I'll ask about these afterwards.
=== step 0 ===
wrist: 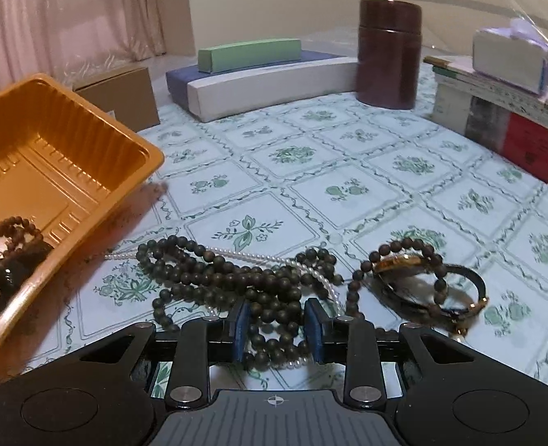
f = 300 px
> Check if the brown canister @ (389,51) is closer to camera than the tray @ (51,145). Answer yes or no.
no
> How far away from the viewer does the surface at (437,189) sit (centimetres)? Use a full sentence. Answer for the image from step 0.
Judging by eye, the surface at (437,189) is 26.5cm from the camera.
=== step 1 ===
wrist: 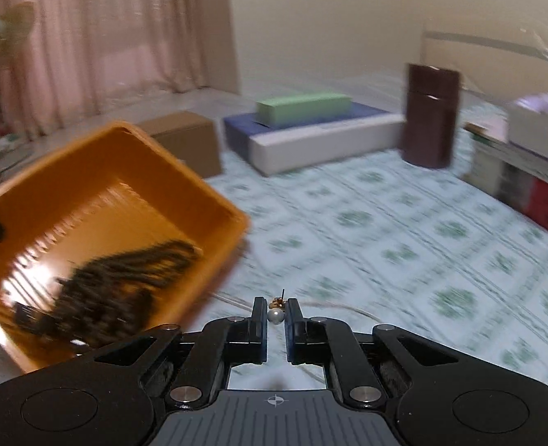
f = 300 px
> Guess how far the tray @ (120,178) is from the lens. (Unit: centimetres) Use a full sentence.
The tray @ (120,178) is at a depth of 34.7cm.
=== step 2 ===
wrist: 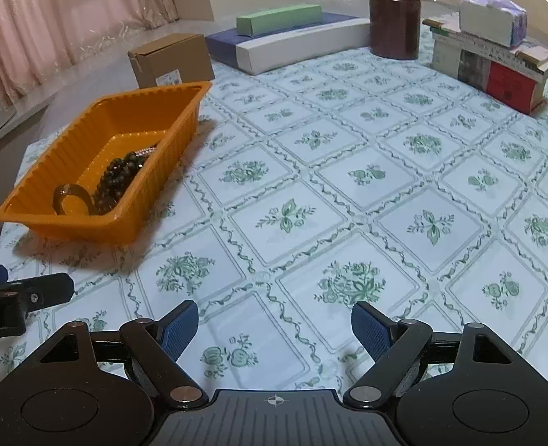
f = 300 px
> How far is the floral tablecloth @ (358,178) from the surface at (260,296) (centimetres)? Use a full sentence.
The floral tablecloth @ (358,178) and the surface at (260,296) sit about 15.4cm from each other.
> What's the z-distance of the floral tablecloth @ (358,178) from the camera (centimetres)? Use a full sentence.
Relative to the camera, the floral tablecloth @ (358,178) sits at a depth of 29.4cm.
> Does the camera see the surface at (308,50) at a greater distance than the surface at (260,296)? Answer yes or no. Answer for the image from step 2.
yes
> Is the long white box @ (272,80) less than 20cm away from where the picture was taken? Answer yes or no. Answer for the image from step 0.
no
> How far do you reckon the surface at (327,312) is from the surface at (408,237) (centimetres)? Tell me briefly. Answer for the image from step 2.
Straight-line distance, the surface at (327,312) to the surface at (408,237): 9.6cm.
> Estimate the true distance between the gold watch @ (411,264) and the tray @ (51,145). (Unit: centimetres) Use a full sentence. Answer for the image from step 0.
The distance of the gold watch @ (411,264) from the tray @ (51,145) is about 36.7cm.
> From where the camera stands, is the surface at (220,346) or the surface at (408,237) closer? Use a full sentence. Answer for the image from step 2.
Between the surface at (220,346) and the surface at (408,237), the lens is nearest to the surface at (220,346).
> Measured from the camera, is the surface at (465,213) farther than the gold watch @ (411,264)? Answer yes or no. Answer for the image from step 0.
yes
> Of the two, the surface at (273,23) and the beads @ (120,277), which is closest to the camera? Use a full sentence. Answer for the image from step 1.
Between the surface at (273,23) and the beads @ (120,277), the one more in the foreground is the beads @ (120,277).
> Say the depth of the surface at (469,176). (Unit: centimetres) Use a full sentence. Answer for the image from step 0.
Measured from the camera, the surface at (469,176) is 28.4cm away.
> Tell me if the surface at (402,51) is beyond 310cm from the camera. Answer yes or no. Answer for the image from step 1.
no
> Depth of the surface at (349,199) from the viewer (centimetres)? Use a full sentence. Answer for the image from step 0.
Measured from the camera, the surface at (349,199) is 26.0cm away.
